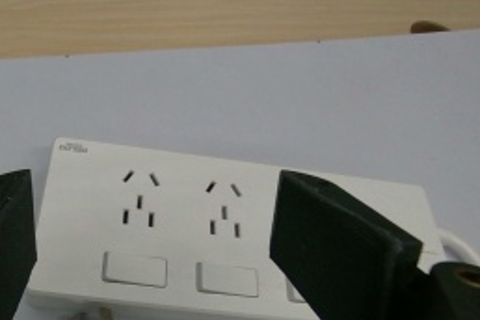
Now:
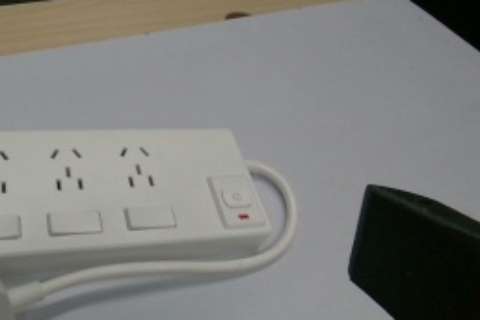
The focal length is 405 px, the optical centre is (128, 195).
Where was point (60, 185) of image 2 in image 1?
[214, 228]
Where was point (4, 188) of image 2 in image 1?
[151, 221]
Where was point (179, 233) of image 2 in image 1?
hidden
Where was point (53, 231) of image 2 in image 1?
[202, 286]
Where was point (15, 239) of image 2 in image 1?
[160, 287]
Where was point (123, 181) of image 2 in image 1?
hidden
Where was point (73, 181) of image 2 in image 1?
[229, 225]
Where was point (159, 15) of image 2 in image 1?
[328, 17]
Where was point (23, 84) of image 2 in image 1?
[173, 88]
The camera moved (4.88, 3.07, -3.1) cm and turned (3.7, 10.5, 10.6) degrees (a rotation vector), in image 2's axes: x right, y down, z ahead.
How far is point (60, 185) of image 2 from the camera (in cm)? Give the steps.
Match in image 1: (214, 228)
Lens distortion: small
With the camera's turn undone = (214, 228) rotated by (-3.7, -10.5, -10.6) degrees = (146, 244)
Parallax in x = 146 - 60 = 86 px
Pixels from centre = 146 - 128 = 18 px
Depth = (focal length * move right - pixels from centre * move ahead) / parallax = (405 * 4.88 - 18 * (-3.1)) / 86 = (1976.4 - (-55.8)) / 86 = 2032.2 / 86 = 23.6 cm
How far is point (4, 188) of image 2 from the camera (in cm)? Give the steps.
Match in image 1: (151, 221)
Lens distortion: small
With the camera's turn undone = (151, 221) rotated by (-3.7, -10.5, -10.6) degrees = (84, 250)
Parallax in x = 84 - 4 = 80 px
Pixels from centre = 84 - 128 = -44 px
Depth = (focal length * move right - pixels from centre * move ahead) / parallax = (405 * 4.88 - (-44) * (-3.1)) / 80 = (1976.4 - 136.4) / 80 = 1840 / 80 = 23.0 cm
